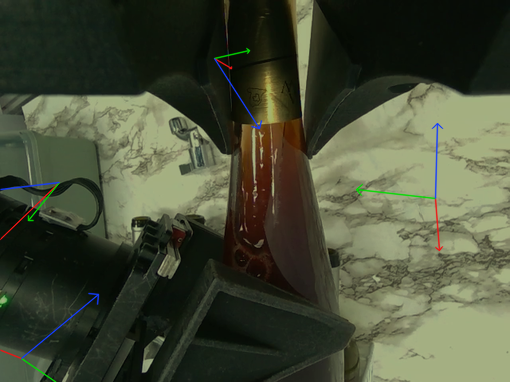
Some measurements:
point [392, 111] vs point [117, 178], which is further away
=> point [117, 178]
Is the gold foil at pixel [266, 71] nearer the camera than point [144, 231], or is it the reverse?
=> gold foil at pixel [266, 71]
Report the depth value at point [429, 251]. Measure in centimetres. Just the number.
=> 30.9
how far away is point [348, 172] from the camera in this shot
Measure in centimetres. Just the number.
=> 33.9
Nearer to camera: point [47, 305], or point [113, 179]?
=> point [47, 305]
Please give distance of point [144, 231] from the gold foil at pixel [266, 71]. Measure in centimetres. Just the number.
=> 9.8
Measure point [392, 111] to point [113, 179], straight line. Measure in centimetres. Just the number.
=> 45.2
